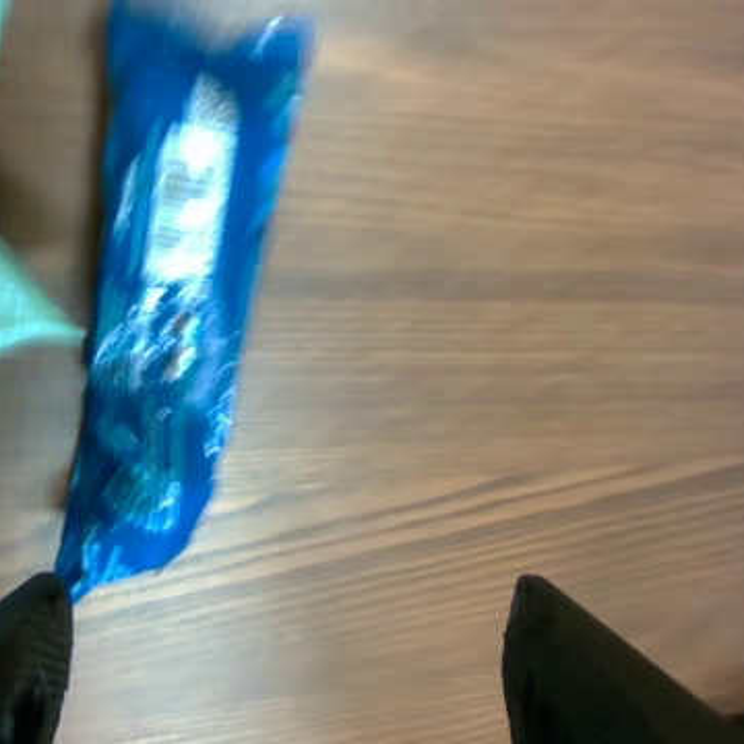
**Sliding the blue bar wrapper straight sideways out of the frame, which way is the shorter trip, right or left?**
left

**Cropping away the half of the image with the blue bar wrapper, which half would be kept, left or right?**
right

